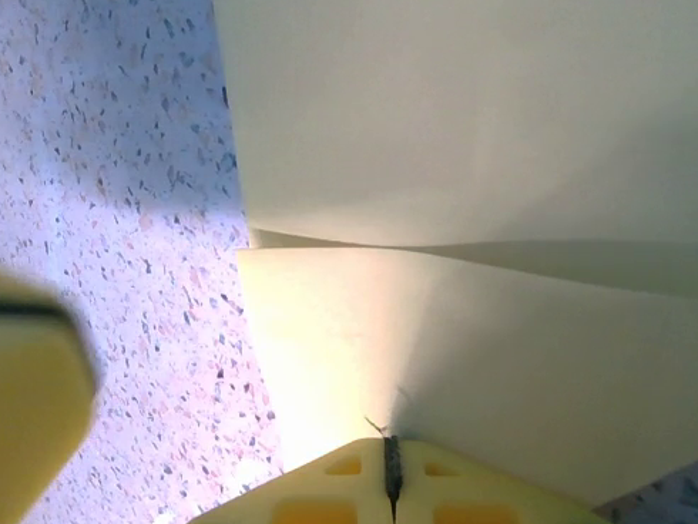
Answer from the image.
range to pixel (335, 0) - 8.1 cm.
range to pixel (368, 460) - 8.1 cm.
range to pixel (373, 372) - 9.2 cm.
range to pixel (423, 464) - 7.8 cm.
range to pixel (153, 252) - 13.3 cm.
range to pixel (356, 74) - 8.2 cm.
